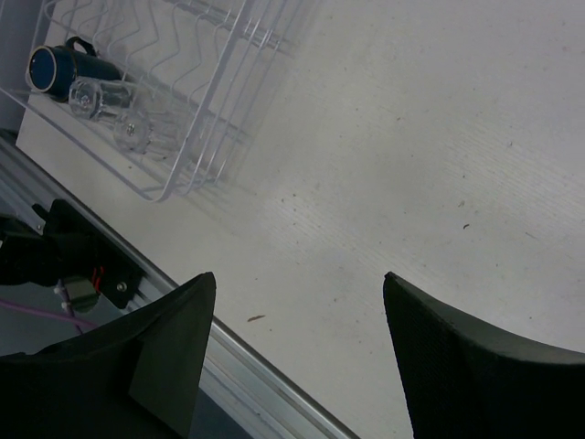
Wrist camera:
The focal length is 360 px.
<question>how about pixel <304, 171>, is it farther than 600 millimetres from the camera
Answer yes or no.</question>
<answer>no</answer>
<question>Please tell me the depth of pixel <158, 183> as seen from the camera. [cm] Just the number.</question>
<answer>47.9</answer>
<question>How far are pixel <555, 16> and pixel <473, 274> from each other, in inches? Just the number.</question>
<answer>9.0</answer>
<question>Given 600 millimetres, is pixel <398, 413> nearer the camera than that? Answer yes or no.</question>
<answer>yes</answer>
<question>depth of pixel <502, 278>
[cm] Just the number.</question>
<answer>32.4</answer>
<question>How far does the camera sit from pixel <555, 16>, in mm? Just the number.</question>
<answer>295</answer>
